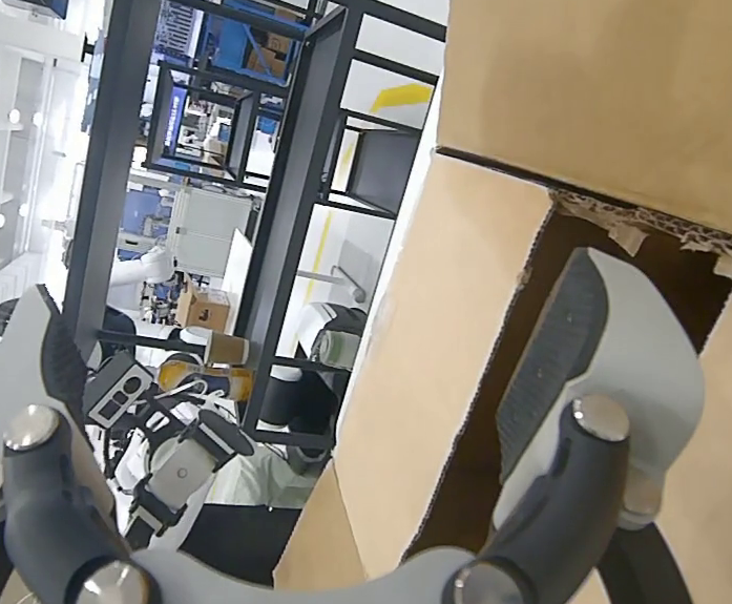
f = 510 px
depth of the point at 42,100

474.9 centimeters

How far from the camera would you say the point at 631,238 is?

18.1 centimeters

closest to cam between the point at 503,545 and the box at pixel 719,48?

the point at 503,545

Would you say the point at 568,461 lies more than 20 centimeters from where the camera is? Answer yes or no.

no

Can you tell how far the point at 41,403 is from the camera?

8.3 centimeters

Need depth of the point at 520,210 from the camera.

21.3 centimeters

